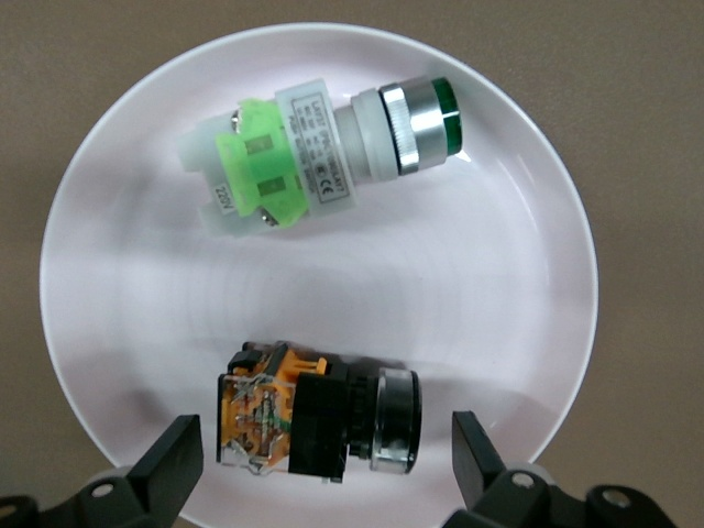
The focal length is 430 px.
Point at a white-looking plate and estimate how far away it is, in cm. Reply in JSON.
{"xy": [458, 274], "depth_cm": 15.5}
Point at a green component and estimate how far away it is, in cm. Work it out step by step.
Pixel: (257, 160)
Edge pixels: (240, 103), (275, 219)
Size in the image = sqrt((275 - 240)^2 + (219 - 103)^2) = 121 px
True size ≈ 3.3 cm
Distance = focal length * true size / size in the image = 430 * 3.3 / 121 = 11.7 cm
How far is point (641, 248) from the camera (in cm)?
15.5
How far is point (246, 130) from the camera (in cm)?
11.6
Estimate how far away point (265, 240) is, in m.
0.154
